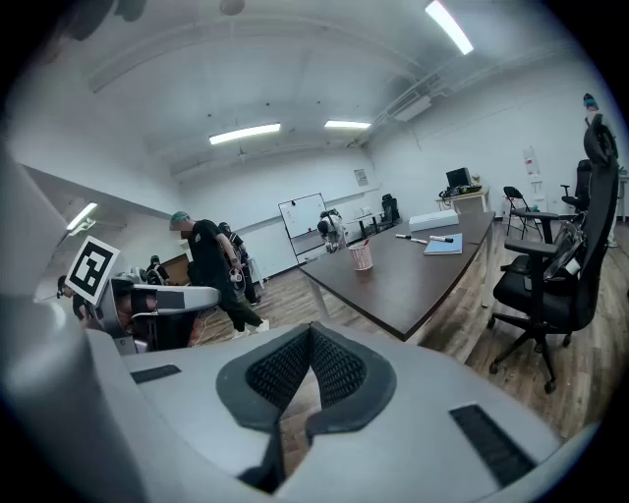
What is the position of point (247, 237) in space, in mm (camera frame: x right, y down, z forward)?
(-1632, -285, 3509)

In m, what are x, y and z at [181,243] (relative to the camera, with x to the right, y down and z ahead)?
(-3.077, -0.130, 2.813)

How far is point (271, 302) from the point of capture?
2.447 metres

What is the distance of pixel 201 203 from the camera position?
3.137 metres

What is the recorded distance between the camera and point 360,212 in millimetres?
4025

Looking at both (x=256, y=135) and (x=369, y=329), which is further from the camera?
(x=256, y=135)

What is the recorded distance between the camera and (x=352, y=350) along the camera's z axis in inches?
2.72

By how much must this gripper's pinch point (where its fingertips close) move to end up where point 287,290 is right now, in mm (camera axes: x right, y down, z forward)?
(-476, 734, 2629)

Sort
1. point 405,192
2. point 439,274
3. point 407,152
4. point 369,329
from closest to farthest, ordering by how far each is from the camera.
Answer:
1. point 439,274
2. point 369,329
3. point 407,152
4. point 405,192

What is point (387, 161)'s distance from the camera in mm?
4044

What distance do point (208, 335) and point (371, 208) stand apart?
5289 mm

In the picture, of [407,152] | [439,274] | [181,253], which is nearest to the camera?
[439,274]

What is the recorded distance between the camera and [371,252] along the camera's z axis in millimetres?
825

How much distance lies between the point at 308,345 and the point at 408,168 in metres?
4.961

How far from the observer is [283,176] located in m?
3.760

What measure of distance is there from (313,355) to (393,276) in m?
0.483

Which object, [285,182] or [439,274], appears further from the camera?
[285,182]

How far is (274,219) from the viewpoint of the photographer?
3.710m

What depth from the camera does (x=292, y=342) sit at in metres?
0.084

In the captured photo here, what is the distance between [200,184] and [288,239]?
274.7cm

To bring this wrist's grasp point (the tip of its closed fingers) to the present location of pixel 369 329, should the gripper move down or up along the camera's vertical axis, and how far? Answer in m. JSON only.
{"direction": "down", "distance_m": 0.662}

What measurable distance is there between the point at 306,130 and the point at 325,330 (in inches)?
171.45

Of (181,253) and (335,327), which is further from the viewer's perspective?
(181,253)

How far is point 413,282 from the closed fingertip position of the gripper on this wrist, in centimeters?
43.6

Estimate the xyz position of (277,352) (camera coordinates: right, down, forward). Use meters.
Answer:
(-0.020, 0.058, 0.073)

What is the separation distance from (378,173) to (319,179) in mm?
2173

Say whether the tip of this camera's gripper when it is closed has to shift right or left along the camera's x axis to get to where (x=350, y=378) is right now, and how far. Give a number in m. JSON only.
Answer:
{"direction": "right", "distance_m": 0.027}
